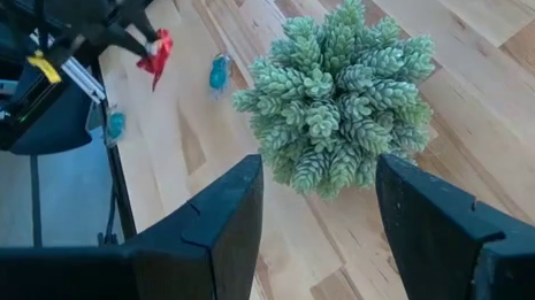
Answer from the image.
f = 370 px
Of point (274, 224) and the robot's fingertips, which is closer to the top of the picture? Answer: the robot's fingertips
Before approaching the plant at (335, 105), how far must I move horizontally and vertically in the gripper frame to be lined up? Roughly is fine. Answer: right: 2 cm; down: 3 cm
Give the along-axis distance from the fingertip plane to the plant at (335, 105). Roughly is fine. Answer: 14 cm
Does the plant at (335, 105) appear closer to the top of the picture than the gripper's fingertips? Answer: yes
